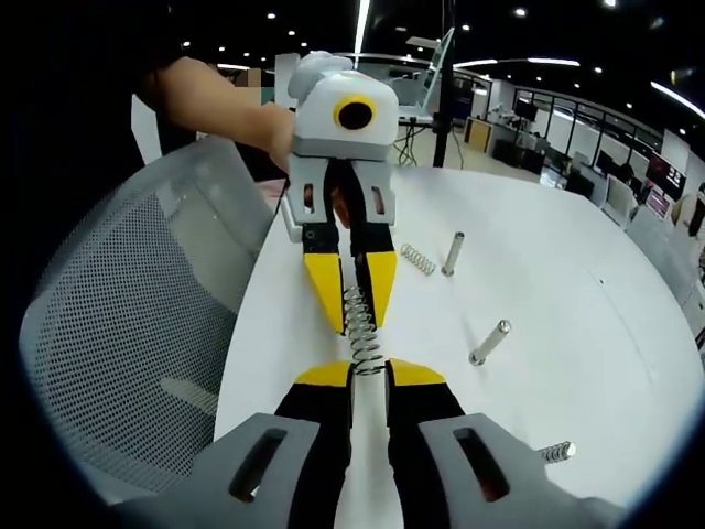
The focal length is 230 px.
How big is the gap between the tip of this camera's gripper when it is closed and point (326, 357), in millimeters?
77

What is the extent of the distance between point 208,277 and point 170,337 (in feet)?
0.284

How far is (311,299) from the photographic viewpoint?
0.793 feet

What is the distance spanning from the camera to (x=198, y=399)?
0.150m

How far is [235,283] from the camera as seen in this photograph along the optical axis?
25.9 cm

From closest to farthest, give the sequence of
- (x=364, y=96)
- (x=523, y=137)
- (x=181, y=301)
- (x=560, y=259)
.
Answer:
(x=364, y=96), (x=181, y=301), (x=560, y=259), (x=523, y=137)

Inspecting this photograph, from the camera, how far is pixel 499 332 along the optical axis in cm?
15.2

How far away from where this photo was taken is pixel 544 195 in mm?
568

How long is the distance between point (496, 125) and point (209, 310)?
206.02 inches

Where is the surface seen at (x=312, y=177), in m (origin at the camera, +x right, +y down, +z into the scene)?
(-0.035, -0.059, 0.157)

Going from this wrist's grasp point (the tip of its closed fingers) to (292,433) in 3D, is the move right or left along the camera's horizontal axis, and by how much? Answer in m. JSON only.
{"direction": "left", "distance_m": 0.023}

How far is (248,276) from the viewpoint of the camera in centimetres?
28.7

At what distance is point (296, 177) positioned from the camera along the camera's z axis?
15.4cm

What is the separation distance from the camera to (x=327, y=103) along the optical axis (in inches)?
4.80

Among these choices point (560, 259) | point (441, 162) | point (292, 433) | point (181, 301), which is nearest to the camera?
point (292, 433)

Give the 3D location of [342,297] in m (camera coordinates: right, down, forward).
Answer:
(-0.012, 0.022, 0.138)

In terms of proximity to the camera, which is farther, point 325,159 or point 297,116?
point 325,159

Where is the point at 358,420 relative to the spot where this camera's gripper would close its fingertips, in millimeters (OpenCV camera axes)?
(-7, 60, 22)

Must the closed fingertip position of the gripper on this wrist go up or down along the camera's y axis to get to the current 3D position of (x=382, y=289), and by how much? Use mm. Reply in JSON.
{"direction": "up", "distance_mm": 44}

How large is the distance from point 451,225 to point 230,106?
368 millimetres

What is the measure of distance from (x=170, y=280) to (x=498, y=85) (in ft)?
22.359

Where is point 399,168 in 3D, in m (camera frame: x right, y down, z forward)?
(0.101, -0.249, 0.591)

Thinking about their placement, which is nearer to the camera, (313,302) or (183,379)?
(183,379)

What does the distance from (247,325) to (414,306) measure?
0.570 feet

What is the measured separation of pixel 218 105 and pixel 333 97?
0.180 m

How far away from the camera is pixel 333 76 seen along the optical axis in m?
0.115

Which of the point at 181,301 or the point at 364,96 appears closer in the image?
the point at 364,96
